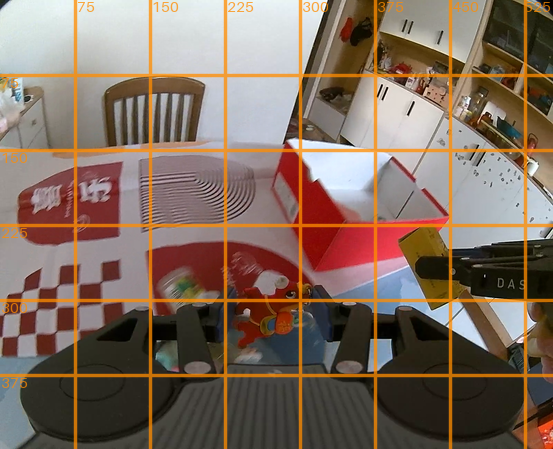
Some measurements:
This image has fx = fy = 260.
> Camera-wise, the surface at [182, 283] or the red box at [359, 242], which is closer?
The surface at [182, 283].
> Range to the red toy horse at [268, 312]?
14.4 centimetres.
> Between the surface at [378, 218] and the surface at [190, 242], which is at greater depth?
The surface at [378, 218].
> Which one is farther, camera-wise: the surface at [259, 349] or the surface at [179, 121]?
The surface at [179, 121].
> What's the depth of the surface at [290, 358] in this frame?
27.7 centimetres.
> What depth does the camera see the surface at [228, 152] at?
56.4 centimetres.
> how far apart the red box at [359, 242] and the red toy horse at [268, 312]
24.5 centimetres.
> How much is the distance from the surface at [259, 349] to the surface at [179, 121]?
113.0 centimetres.
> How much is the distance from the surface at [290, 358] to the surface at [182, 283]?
15.0 centimetres.
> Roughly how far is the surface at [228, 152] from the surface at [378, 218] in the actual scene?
35.8 centimetres.
